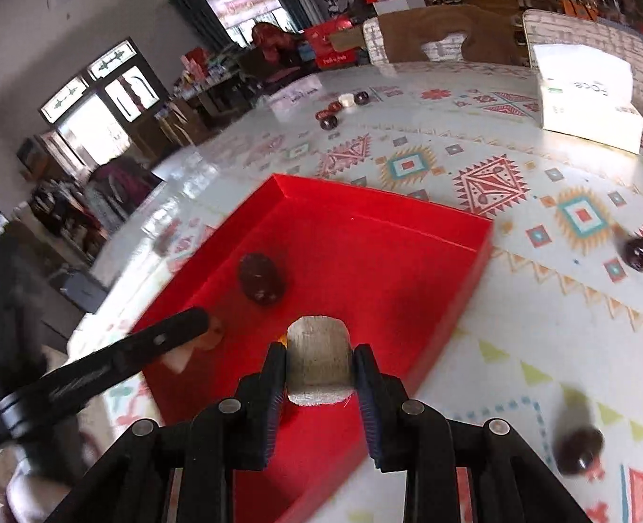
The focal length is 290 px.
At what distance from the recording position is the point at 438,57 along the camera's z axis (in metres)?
0.646

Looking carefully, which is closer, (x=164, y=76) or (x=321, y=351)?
(x=321, y=351)

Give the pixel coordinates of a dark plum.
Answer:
(638, 252)

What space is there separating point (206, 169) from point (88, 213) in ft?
11.421

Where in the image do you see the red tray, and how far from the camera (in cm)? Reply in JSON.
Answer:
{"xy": [415, 228], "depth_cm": 22.0}

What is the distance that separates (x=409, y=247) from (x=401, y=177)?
0.100 meters

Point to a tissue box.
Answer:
(586,90)

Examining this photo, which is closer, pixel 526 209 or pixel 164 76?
pixel 526 209

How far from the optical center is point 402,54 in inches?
27.48

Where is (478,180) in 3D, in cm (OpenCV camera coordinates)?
(14.6, -7.7, 23.5)

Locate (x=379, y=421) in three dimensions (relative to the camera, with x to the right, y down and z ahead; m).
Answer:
(0.017, 0.046, 0.073)

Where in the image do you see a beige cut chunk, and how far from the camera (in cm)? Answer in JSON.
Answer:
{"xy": [318, 366], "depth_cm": 10.7}

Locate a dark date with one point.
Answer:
[578, 447]

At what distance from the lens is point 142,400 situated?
222mm

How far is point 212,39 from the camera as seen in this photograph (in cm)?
391.8

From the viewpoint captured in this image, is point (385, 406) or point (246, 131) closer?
point (385, 406)

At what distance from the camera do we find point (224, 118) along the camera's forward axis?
359.1 centimetres

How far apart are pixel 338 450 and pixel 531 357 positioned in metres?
0.125

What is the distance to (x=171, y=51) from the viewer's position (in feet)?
11.779

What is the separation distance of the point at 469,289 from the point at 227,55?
159.54 inches

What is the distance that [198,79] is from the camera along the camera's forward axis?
3319 mm

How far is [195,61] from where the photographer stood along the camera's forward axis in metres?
3.110
